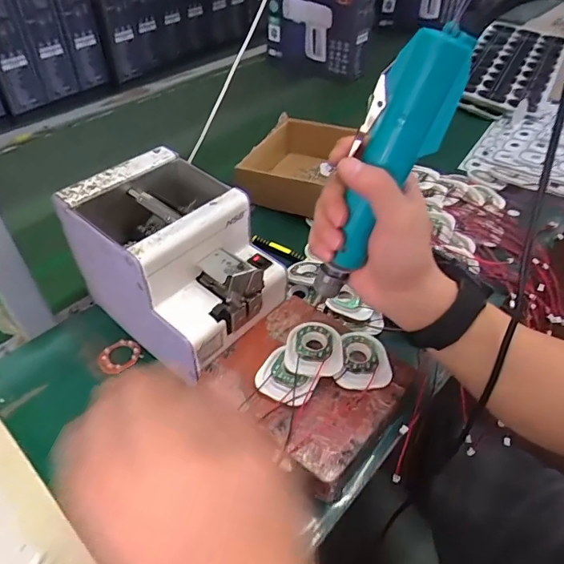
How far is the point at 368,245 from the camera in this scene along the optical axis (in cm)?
31.6

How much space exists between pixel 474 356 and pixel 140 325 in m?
0.290

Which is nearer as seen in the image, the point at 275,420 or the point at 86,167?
the point at 275,420

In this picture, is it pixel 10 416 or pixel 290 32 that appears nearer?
pixel 10 416

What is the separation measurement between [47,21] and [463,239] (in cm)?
76.7

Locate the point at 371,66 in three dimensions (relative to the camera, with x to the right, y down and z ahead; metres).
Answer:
(0.204, -0.494, 1.023)

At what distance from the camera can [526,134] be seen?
2.581 feet

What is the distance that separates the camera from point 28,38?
75.6 cm

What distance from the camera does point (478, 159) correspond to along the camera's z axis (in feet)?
2.408

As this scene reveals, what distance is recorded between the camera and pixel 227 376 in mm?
388

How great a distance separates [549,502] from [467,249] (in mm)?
313

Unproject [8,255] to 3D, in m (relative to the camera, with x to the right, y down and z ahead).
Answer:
(-0.232, -0.022, 0.379)

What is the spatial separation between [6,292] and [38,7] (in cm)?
59.7

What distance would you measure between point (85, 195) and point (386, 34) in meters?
1.183

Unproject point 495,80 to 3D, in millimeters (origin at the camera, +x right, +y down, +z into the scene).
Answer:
(449, -424, 942)

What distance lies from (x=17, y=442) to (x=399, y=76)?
16.36 inches

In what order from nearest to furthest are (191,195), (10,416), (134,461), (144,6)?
(134,461)
(10,416)
(191,195)
(144,6)

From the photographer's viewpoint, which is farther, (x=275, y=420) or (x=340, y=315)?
(x=340, y=315)

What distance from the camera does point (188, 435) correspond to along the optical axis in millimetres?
239

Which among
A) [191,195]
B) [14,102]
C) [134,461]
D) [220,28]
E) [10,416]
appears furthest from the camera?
[220,28]

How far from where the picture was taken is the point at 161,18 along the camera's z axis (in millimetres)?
919

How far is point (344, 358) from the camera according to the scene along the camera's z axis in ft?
1.283

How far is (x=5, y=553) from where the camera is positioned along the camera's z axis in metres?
0.329
